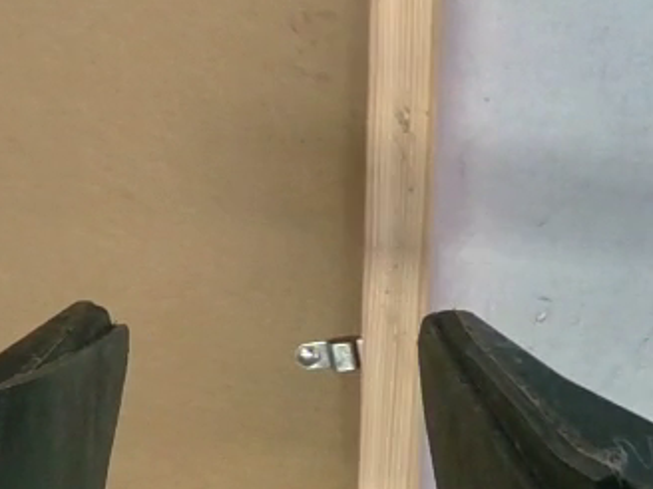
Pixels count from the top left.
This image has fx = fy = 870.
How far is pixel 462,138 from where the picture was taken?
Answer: Its depth is about 8.3in.
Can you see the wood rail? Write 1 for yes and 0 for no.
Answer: 1
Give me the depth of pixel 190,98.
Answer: The depth is 8.6in.
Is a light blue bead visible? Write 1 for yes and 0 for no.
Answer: 0
